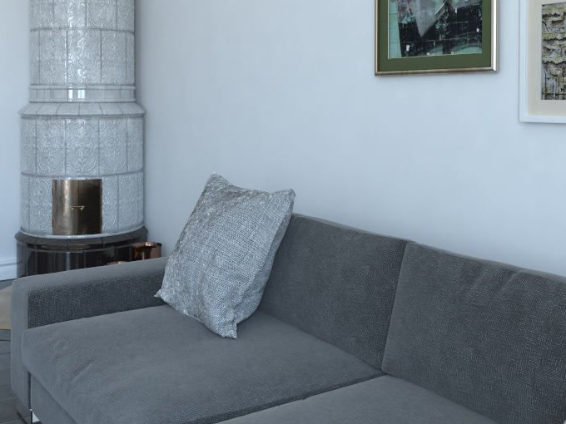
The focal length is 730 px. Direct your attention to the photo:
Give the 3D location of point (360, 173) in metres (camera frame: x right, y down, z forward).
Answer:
(0.30, -0.15, 2.83)

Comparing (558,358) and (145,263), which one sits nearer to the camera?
(558,358)

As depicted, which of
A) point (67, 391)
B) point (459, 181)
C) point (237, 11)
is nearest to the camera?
point (67, 391)

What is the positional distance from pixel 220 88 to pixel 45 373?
5.88ft

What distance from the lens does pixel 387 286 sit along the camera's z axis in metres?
2.19

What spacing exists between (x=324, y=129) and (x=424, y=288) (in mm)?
1102

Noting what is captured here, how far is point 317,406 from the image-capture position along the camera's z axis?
6.20 ft

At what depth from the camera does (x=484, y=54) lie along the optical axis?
226 cm

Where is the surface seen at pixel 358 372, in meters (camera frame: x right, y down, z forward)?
(0.21, 0.45, 2.17)

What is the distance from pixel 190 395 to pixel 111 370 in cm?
33

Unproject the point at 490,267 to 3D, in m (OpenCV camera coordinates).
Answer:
(0.53, 0.14, 1.92)

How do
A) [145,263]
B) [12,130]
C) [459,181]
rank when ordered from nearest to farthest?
[459,181] < [145,263] < [12,130]

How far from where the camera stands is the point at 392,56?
2.61 metres

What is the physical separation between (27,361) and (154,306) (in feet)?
1.69

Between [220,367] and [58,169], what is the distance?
7.62 feet

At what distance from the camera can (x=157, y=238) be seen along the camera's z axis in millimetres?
4401

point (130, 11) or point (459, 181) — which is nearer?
point (459, 181)

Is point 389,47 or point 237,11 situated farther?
point 237,11

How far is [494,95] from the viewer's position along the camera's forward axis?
226 centimetres

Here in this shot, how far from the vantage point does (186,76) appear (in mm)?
3952

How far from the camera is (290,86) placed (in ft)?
10.3

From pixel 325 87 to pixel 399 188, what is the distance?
568 millimetres

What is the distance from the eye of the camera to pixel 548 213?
7.08ft
